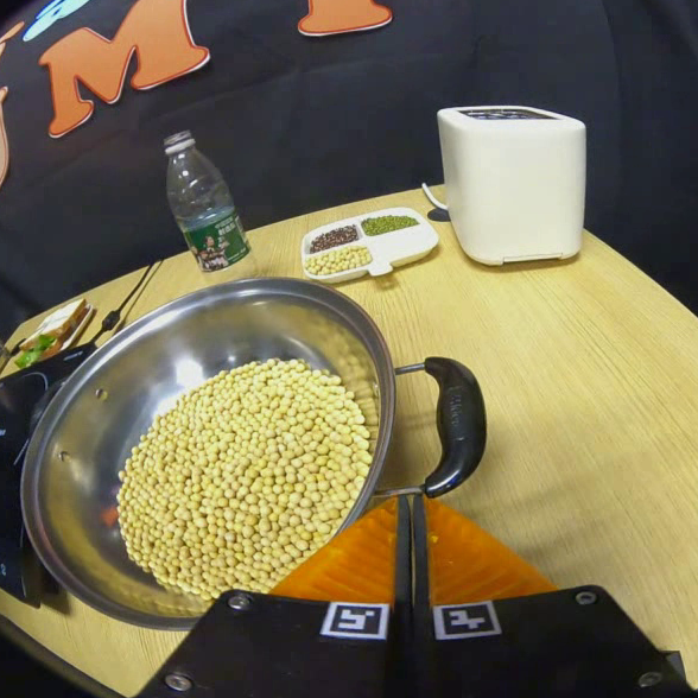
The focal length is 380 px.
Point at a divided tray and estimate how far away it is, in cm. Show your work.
Location: (369, 243)
Opposite edges: (301, 262), (433, 229)
Size in pixels = sqrt((433 - 301)^2 + (262 - 229)^2) = 136 px
True size: about 15.6 cm
Depth = focal length * true size / size in pixels = 380 * 15.6 / 136 = 43.6 cm
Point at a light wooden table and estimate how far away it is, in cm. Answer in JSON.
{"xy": [641, 423], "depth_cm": 20.1}
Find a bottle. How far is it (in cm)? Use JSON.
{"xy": [201, 204], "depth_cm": 30.3}
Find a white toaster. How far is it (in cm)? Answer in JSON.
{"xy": [512, 183], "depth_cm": 29.8}
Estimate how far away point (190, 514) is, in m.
0.18
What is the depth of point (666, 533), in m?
0.14
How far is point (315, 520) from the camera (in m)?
0.18
